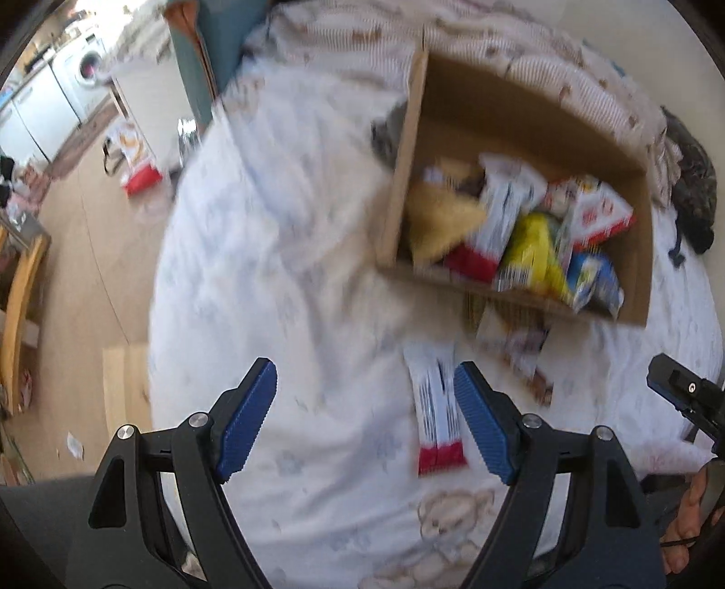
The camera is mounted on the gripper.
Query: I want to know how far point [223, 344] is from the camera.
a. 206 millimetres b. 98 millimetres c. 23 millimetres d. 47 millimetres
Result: a. 206 millimetres
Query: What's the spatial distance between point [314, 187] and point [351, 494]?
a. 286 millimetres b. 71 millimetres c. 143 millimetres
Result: a. 286 millimetres
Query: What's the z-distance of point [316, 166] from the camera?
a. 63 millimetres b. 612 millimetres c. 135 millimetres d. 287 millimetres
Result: d. 287 millimetres
